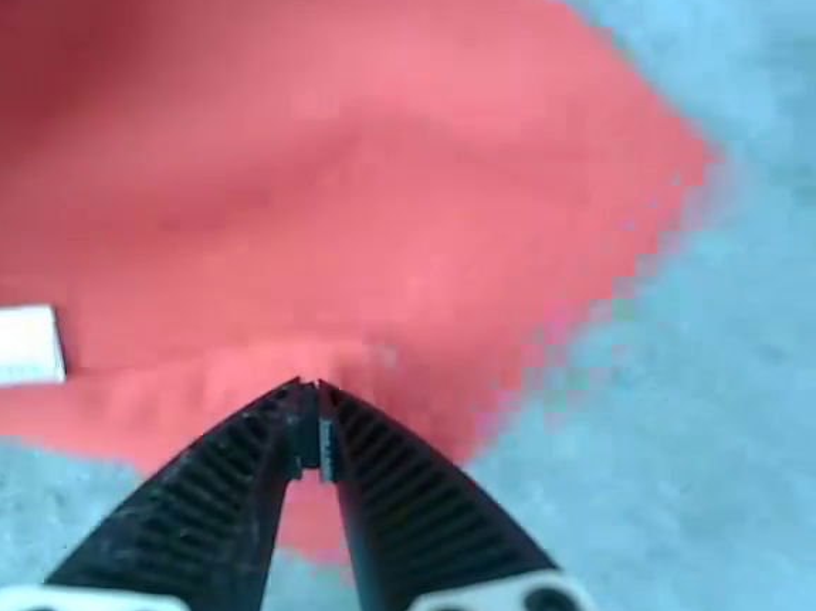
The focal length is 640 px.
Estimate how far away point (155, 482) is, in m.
0.100
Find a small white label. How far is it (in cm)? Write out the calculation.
Location: (16, 339)
Edges: (14, 306), (20, 384)
Size in pixels = √((20 - 14)² + (384 - 306)²) = 78 px
Real size ≈ 1.9 cm
Depth = focal length × real size / size in pixels = 640 × 1.9 / 78 = 15.6 cm
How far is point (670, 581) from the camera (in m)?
0.203
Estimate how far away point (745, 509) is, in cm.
19.4
